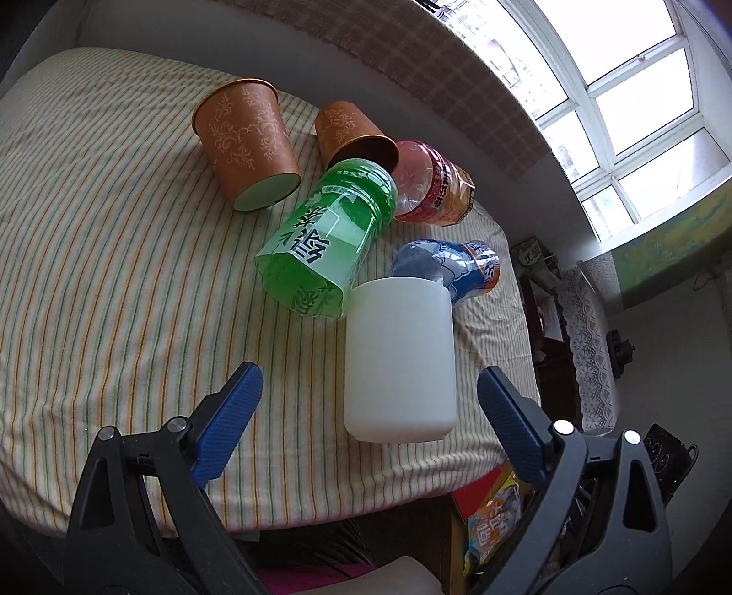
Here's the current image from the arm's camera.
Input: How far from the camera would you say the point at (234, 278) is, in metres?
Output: ~0.169 metres.
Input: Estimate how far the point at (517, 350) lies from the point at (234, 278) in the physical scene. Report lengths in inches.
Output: ~15.3 inches.
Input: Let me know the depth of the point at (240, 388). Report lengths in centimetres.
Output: ~8.9 centimetres.
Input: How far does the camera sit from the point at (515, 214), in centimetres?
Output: ~66.1 centimetres.
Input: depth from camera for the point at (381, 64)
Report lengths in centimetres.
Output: ~32.2 centimetres.
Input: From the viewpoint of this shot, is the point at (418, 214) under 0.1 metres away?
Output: No.
